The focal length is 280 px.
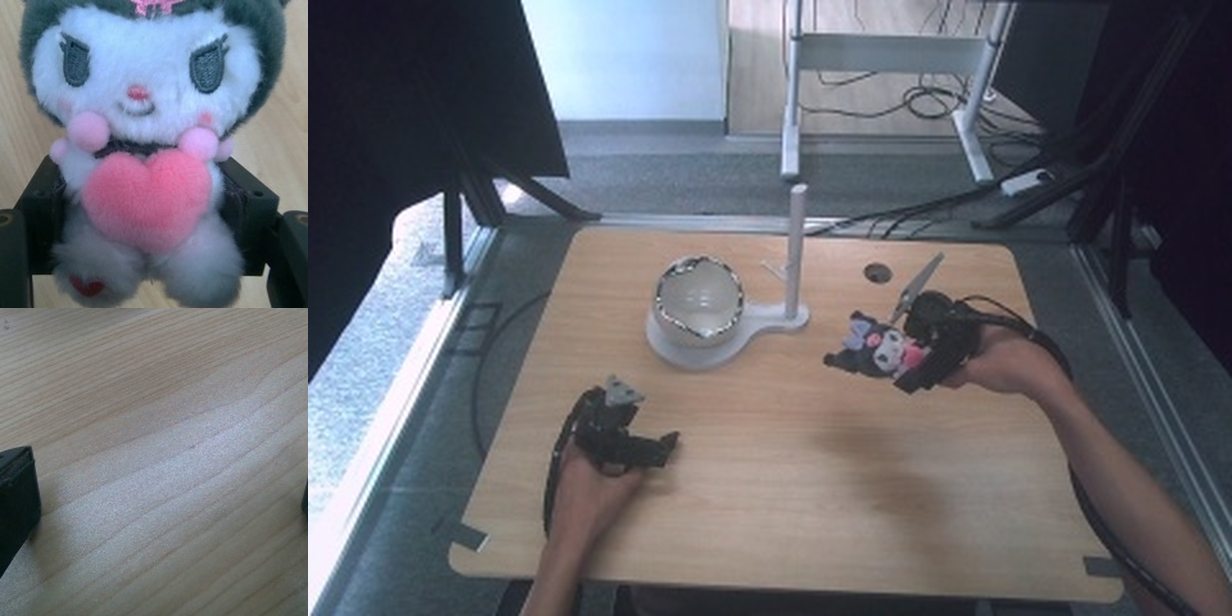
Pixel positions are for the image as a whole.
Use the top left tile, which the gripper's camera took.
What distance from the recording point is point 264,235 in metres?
0.08

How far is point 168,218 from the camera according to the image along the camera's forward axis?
0.224ft

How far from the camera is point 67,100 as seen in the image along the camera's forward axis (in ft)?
0.24

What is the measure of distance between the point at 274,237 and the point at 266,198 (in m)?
0.01

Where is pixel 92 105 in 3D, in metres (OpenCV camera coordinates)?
(-0.016, -0.013, 0.072)

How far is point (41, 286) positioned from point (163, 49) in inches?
8.55

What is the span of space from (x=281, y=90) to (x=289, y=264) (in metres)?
0.21

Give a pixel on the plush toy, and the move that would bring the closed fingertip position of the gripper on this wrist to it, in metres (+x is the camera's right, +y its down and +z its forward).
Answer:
(141, 167), offset (0.005, -0.005, -0.040)

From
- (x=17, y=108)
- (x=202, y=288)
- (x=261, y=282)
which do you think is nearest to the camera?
(x=202, y=288)

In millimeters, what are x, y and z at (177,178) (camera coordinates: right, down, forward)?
(6, 6, 71)

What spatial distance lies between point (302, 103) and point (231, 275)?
0.721ft

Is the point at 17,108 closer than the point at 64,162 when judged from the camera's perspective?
No

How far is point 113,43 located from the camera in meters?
0.07

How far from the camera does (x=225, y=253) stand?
0.07 m

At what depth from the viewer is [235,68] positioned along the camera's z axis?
0.245 feet

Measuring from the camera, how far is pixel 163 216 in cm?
6.8

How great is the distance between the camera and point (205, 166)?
7.8 centimetres

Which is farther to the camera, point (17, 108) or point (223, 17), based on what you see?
point (17, 108)
